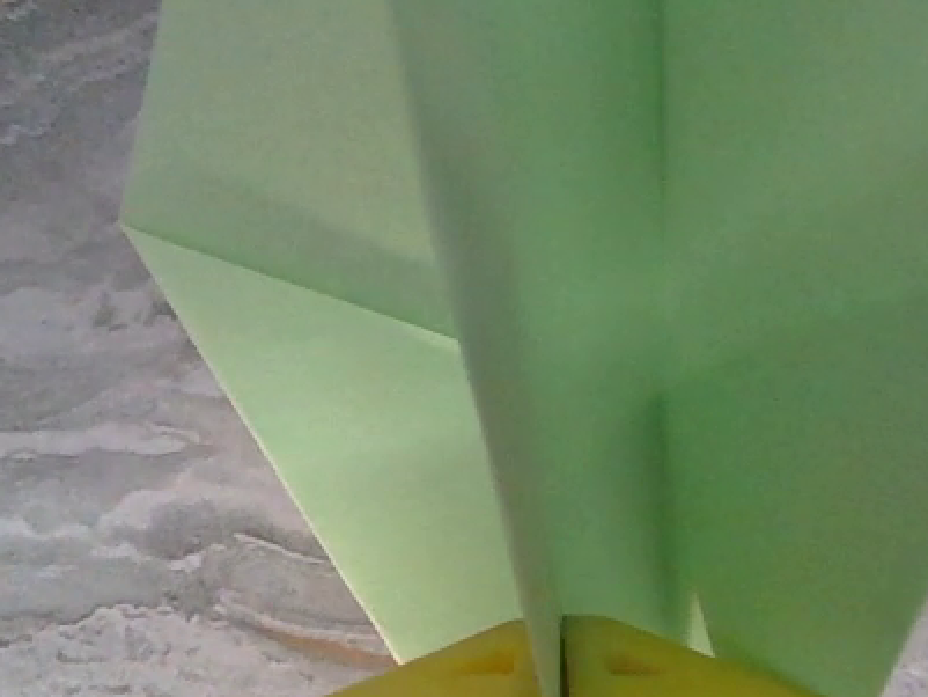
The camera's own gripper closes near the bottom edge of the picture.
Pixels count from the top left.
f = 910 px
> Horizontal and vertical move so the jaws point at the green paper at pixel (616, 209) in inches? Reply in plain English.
The end effector points straight at the green paper at pixel (616, 209) after shifting 0.2 inches right and 1.7 inches up.
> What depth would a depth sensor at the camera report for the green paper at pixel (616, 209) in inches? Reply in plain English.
Looking through the camera, the green paper at pixel (616, 209) is about 3.5 inches away.
